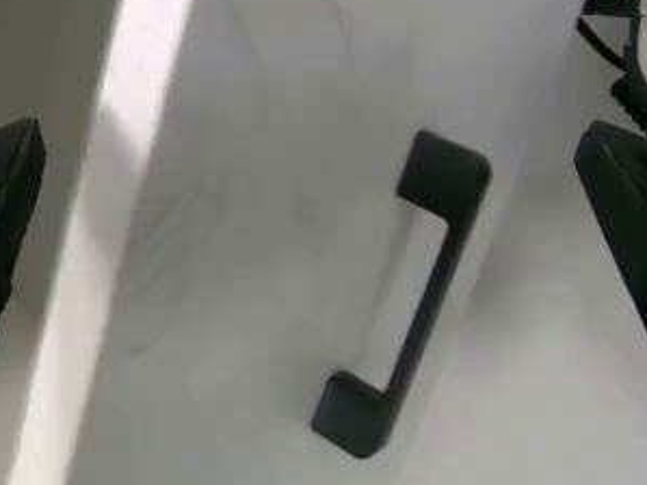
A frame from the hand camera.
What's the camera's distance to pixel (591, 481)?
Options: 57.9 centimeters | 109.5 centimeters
57.9 centimeters
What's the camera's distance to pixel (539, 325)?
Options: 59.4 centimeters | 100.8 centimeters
59.4 centimeters
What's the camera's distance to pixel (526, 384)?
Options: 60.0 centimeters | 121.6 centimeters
60.0 centimeters
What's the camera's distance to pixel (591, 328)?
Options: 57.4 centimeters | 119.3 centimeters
57.4 centimeters
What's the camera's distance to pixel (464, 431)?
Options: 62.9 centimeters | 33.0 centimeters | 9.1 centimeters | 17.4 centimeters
62.9 centimeters
